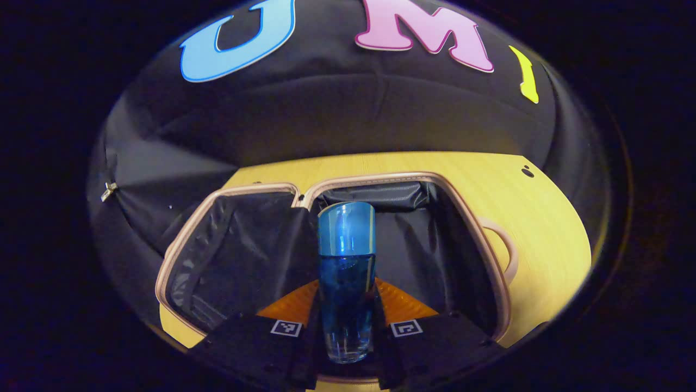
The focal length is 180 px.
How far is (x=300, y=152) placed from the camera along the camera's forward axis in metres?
0.432

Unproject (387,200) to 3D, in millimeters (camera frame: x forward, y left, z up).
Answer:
(261, -63, 1)

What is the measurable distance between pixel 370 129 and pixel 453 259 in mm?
337

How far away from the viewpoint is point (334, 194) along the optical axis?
0.268 m

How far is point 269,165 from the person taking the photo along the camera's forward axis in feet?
1.567

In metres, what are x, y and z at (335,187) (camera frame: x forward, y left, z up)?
(0.271, 0.017, 0.024)

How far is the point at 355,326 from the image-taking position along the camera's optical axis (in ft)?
0.289

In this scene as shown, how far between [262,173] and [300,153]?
0.441ft

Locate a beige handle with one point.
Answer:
(513,256)

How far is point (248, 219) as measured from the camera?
0.868ft

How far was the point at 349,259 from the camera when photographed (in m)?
0.109

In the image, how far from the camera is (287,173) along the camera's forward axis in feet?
1.420

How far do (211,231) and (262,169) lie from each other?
284 millimetres

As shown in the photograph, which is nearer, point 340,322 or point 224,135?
point 340,322

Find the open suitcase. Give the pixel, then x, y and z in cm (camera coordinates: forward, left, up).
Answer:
(380, 177), at (26.2, -5.3, 4.0)

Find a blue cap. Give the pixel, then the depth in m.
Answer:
[347,230], 0.114 m

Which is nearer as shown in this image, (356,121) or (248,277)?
(248,277)

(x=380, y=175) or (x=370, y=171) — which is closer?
(x=380, y=175)

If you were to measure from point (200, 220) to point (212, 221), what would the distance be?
1.28 inches

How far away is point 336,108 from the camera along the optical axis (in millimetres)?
310
